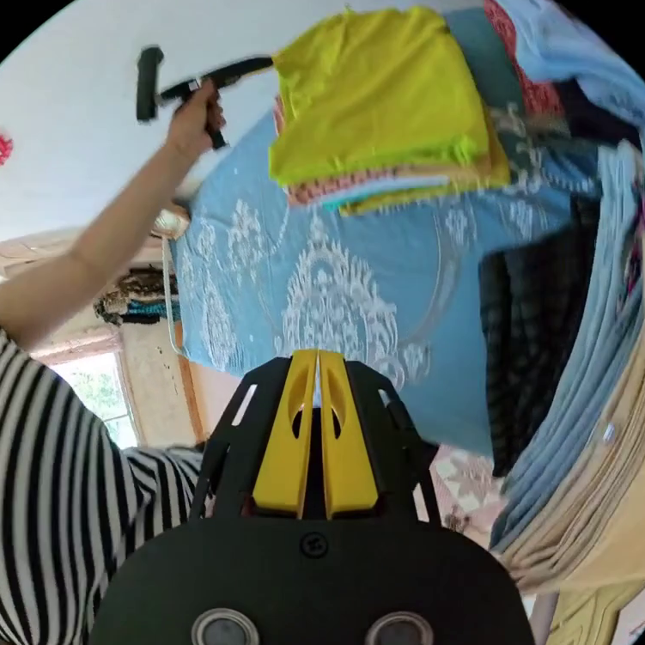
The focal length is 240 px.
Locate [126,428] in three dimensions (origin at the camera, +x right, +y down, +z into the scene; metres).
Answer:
(-2.850, 1.430, 2.533)

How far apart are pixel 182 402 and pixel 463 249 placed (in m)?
3.701

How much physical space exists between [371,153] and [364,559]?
33.1cm

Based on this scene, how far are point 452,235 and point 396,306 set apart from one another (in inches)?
5.93

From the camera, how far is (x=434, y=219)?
35.0 centimetres

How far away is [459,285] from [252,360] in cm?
67.1

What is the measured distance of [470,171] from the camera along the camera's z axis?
23.6 centimetres

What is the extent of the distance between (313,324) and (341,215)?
0.249 meters

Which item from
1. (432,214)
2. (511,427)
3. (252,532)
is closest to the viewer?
(252,532)

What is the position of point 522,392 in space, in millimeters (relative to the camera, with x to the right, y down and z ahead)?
(228, 69, 210)

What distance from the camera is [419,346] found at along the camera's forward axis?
1.267 feet

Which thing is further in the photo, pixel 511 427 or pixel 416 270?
pixel 416 270

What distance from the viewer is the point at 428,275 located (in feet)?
1.208

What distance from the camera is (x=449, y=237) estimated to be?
0.336m

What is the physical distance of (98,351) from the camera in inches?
84.20

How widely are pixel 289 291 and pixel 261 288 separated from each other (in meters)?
0.135

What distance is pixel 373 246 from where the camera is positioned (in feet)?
1.436

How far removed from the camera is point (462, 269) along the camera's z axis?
32.7 cm

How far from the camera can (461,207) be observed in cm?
31.5

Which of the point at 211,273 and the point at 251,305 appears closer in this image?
the point at 251,305

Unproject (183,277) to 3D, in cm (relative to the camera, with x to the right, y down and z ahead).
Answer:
(-80.9, -28.5, 127.5)

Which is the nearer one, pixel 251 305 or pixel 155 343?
pixel 251 305

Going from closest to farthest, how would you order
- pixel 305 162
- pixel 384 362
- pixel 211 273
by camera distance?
pixel 305 162, pixel 384 362, pixel 211 273
